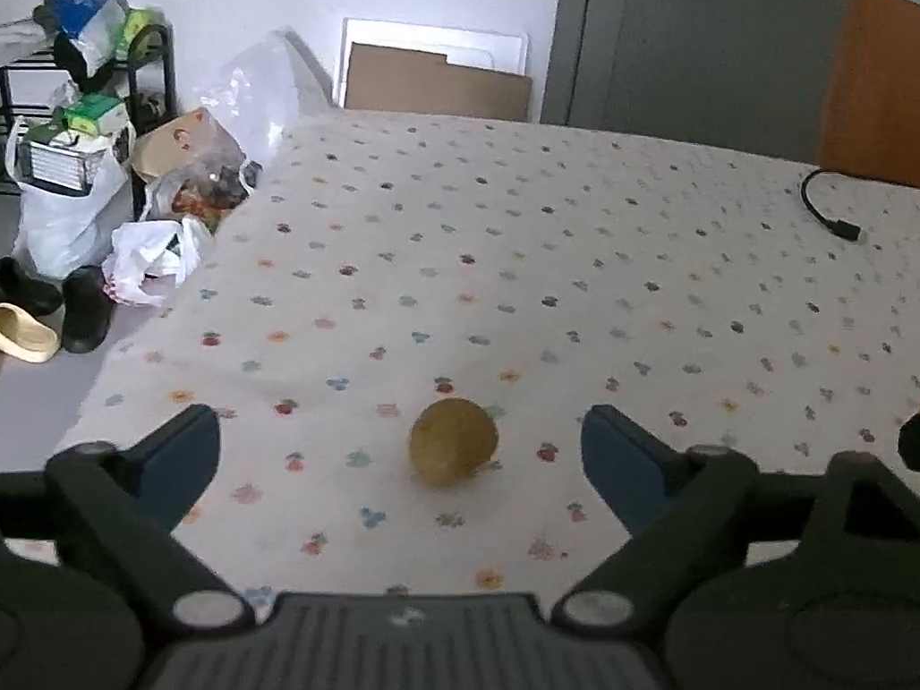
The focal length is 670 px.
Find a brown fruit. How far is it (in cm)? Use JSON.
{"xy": [454, 436], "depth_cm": 19.2}
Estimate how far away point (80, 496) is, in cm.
7.7
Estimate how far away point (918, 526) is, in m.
0.064
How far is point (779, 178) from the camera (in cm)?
42.8
